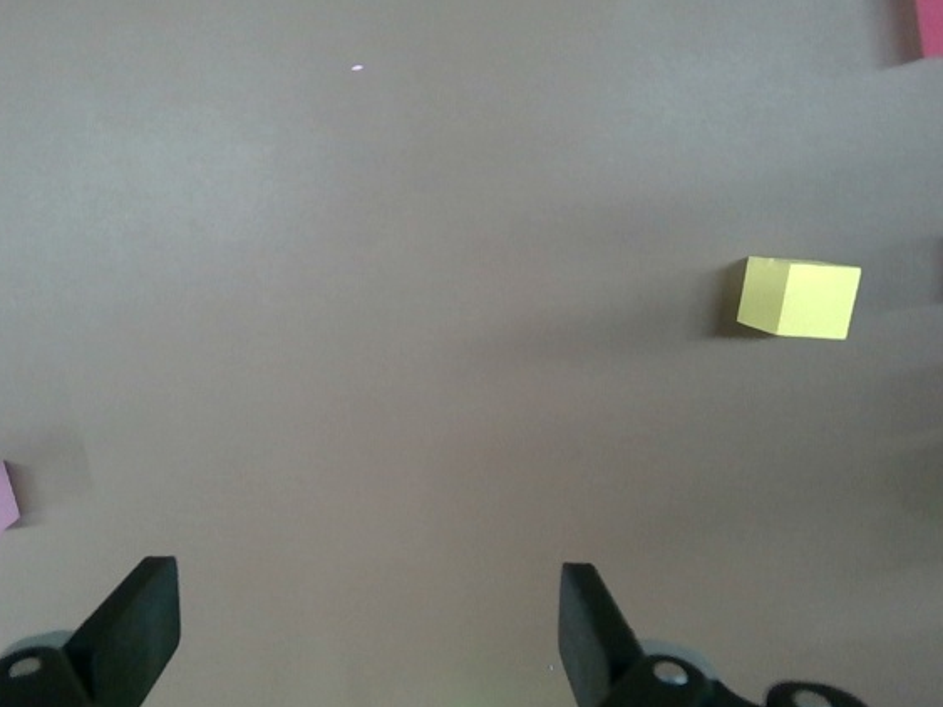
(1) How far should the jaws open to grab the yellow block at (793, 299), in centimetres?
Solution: 6.0
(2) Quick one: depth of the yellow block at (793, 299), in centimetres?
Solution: 52.4
